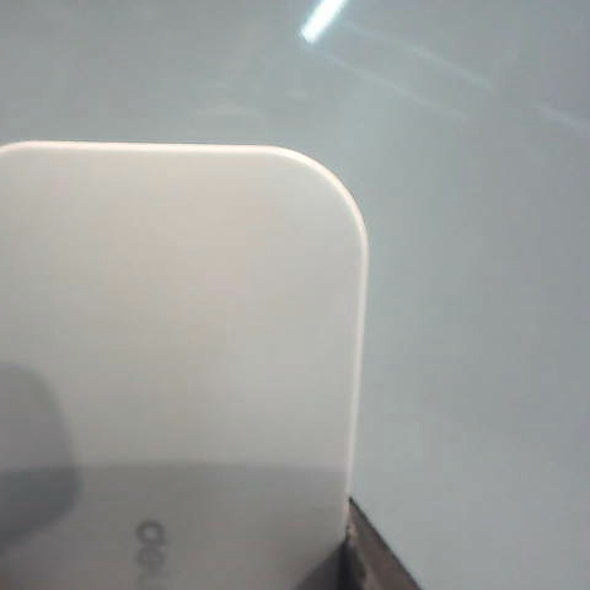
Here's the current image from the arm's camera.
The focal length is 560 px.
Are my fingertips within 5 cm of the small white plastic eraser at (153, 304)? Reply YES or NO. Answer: YES
